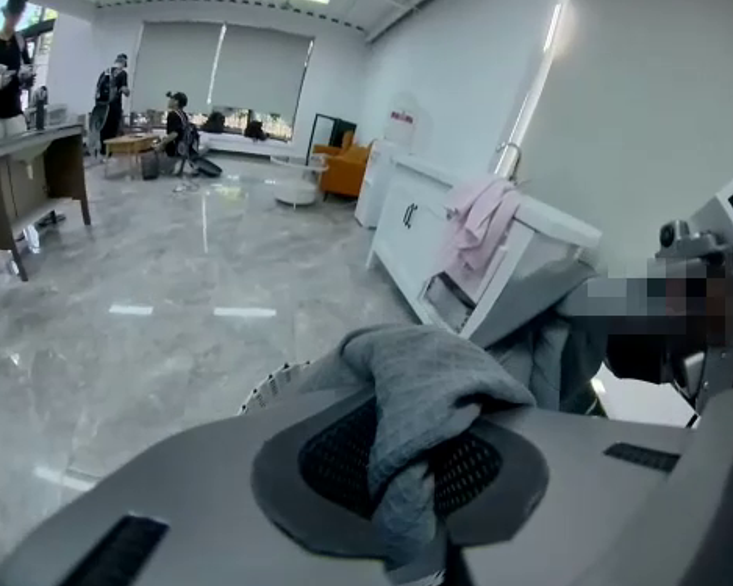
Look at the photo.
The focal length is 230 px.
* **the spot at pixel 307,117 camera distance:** 12.4 ft
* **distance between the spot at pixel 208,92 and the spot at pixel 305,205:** 12.1 ft
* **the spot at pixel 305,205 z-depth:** 8.0 ft
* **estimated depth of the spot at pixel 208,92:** 10.3 ft
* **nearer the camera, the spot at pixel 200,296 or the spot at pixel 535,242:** the spot at pixel 535,242
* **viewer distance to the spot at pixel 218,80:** 9.9 ft
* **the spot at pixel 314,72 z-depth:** 10.6 ft
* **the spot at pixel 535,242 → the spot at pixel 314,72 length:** 16.1 ft
